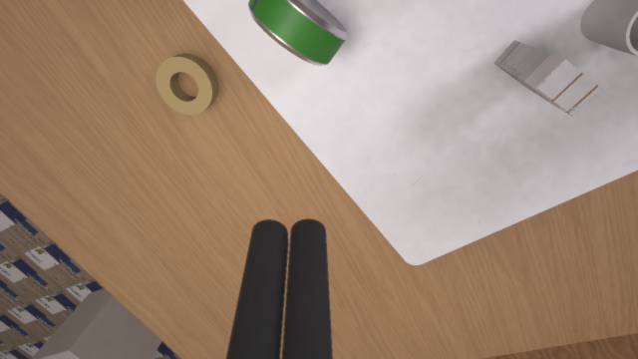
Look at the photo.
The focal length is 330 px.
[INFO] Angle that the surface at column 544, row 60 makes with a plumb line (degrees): 0
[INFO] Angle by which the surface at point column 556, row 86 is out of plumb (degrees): 90
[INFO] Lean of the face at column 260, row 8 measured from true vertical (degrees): 51
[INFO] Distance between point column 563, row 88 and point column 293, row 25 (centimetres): 20.7
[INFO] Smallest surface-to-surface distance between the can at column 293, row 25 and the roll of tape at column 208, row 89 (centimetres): 9.0
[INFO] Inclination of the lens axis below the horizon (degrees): 59
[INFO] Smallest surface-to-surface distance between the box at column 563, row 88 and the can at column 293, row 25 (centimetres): 14.6
